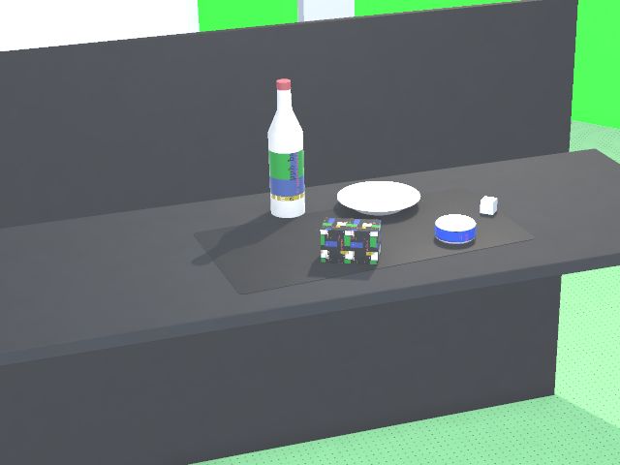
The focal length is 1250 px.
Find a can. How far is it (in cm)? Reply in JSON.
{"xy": [455, 229], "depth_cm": 257.8}
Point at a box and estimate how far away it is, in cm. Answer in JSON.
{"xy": [351, 240], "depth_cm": 249.5}
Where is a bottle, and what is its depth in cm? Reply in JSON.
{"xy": [286, 158], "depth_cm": 268.9}
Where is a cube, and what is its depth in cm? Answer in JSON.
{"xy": [488, 205], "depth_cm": 272.7}
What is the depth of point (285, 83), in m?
2.648
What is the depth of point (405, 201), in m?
2.795
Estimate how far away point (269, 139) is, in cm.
269.5
